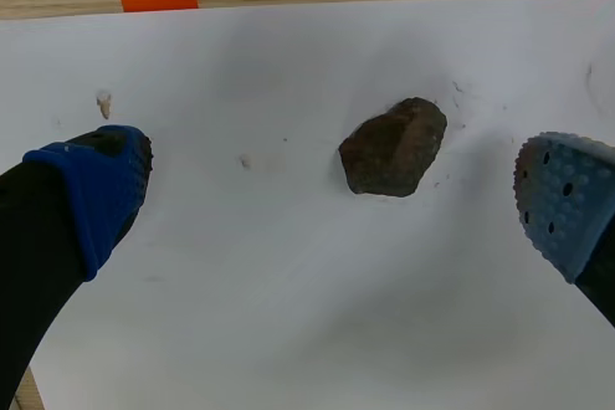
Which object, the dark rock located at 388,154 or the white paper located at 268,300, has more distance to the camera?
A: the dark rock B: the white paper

B

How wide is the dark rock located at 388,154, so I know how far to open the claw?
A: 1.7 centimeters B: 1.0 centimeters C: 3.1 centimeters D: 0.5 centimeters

C

